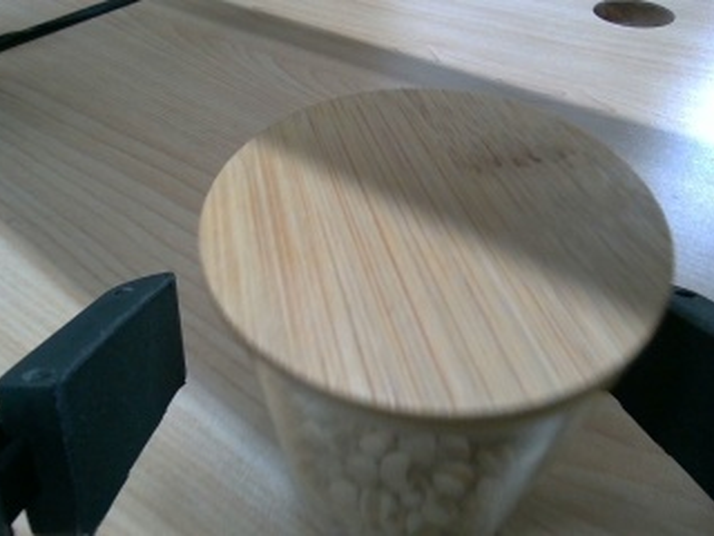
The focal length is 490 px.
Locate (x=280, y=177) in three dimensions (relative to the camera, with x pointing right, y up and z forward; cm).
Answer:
(-1.3, 1.5, 7.9)

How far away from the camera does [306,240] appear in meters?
0.070

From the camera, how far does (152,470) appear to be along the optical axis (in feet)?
0.420

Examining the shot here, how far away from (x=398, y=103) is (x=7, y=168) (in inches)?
8.41

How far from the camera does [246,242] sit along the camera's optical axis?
0.226ft

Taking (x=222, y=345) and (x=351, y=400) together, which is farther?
(x=222, y=345)

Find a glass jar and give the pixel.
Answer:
(436, 240)

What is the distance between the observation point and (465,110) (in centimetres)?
9.1

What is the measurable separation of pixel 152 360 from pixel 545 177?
71mm

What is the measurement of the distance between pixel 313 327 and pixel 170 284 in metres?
0.039

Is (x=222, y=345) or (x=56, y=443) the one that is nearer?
(x=56, y=443)

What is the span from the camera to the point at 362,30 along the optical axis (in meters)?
0.314

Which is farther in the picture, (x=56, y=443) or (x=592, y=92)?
(x=592, y=92)

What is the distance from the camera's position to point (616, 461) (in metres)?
0.128

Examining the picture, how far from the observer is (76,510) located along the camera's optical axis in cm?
6.2

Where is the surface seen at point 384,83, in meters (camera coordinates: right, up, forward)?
(0.015, 0.101, 0.266)

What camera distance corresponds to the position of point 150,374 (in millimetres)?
80

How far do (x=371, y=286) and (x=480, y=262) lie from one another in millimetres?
15
